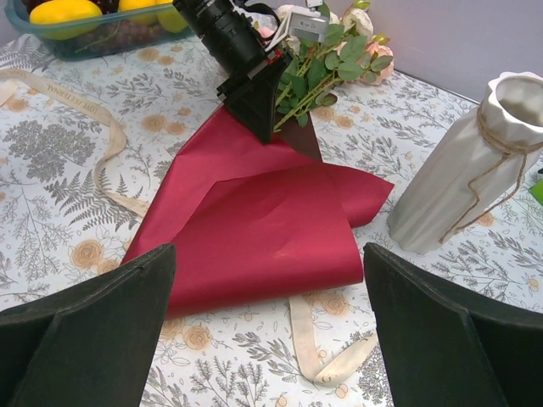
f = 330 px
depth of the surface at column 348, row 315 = 0.411 m
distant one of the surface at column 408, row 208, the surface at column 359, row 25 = The surface at column 359, row 25
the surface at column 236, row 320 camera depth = 0.404 m
